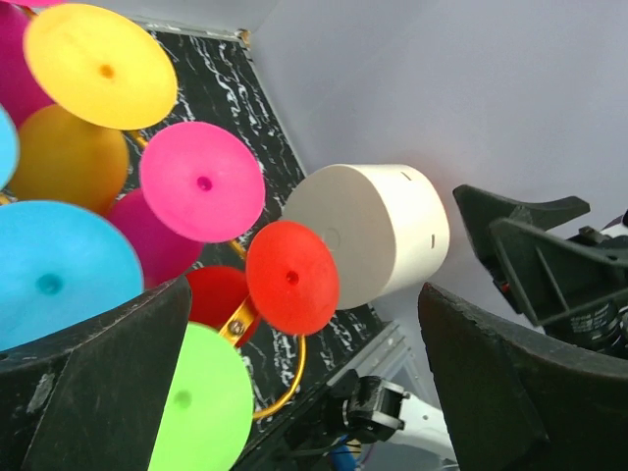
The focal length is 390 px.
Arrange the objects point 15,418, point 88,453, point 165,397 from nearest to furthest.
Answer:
point 15,418
point 88,453
point 165,397

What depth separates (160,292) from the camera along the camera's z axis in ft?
0.405

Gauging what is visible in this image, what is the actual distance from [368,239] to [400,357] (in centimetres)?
38.9

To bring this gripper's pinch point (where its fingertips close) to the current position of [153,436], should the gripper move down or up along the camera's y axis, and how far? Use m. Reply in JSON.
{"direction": "down", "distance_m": 0.041}

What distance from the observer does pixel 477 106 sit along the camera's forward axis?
624 millimetres

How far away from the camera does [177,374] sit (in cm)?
18.4

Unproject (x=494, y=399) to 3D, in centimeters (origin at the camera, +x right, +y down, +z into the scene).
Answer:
(4.3, 3.7, 8.7)

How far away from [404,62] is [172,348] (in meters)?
0.694

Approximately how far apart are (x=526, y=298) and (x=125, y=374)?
26.1cm

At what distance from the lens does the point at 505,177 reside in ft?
2.050

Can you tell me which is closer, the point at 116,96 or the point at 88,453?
the point at 88,453

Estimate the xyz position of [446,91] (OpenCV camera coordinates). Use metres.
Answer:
(0.239, -0.249, 0.650)

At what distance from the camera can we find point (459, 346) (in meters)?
0.107

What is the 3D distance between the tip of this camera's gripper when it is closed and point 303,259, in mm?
108

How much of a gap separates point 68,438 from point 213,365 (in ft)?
0.413

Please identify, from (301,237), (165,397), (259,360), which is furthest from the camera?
(259,360)

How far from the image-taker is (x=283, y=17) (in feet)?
2.747

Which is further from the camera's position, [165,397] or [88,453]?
[165,397]

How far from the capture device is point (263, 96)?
845 millimetres

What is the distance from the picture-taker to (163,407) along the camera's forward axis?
124 mm

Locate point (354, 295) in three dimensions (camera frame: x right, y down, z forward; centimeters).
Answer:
(7.4, 9.0, 59.8)

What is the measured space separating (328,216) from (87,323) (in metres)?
0.529

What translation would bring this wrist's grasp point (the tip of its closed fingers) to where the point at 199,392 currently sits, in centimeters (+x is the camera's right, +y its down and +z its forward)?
(-5.1, 5.7, 3.9)

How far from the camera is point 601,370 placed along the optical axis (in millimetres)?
62

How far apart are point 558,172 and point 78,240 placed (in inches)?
25.09

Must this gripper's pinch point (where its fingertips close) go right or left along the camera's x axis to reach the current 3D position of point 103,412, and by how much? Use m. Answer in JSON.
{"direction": "left", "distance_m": 0.045}

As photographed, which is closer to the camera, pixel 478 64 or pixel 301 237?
pixel 301 237
